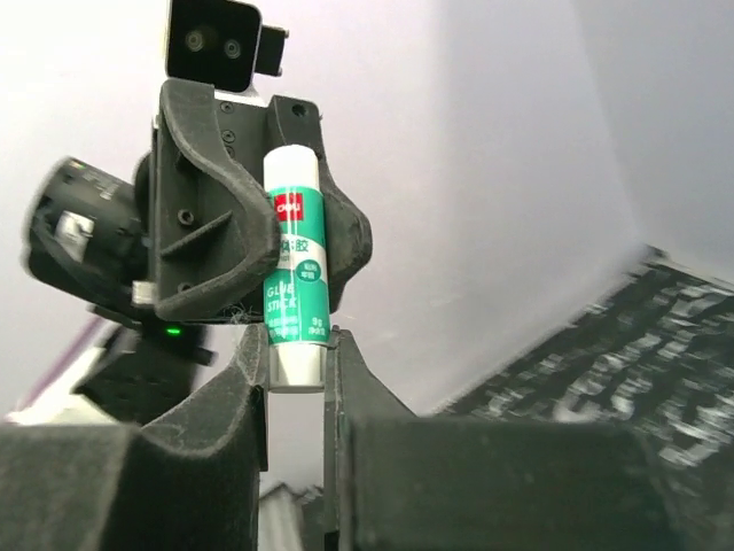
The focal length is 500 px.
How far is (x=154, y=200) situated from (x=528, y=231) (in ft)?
2.242

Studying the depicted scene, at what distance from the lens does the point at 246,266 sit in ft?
0.463

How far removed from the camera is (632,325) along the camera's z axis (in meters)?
0.758

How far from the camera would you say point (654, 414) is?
0.629m

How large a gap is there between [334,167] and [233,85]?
428mm

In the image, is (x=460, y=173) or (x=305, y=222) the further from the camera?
(x=460, y=173)

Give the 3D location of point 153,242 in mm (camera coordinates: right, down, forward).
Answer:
(-88, -13, 199)

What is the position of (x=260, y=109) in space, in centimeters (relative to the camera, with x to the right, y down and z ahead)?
(-5.1, -7.9, 23.5)

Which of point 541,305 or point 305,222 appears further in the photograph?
point 541,305

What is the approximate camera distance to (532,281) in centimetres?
83.6

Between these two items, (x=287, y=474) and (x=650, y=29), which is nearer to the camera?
(x=650, y=29)

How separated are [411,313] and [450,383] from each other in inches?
5.72

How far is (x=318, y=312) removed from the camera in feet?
0.457

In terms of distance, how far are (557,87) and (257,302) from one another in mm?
679

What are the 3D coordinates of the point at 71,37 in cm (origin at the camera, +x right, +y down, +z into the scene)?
(-33.0, -26.6, 52.9)

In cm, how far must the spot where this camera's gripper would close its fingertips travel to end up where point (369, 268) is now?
59.0

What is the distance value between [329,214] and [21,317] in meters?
0.634

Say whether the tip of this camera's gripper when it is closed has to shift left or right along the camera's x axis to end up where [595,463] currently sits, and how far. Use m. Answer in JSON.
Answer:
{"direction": "right", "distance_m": 0.034}

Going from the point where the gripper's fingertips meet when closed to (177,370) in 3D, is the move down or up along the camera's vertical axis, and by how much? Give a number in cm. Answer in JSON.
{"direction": "down", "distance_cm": 3.7}

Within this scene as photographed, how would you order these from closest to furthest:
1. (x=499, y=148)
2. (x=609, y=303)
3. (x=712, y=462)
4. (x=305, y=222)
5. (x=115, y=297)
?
(x=305, y=222), (x=115, y=297), (x=712, y=462), (x=499, y=148), (x=609, y=303)

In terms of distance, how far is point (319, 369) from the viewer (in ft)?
0.441

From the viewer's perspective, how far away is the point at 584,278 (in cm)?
86.1

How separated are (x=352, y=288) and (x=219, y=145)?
1.824 ft

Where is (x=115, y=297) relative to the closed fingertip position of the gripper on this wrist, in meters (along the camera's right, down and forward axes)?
(-0.124, -0.006, 0.124)

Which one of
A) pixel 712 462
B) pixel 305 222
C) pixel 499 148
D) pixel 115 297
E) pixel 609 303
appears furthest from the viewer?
pixel 609 303

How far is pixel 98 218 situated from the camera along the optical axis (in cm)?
25.7

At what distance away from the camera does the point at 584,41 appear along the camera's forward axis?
2.357 feet
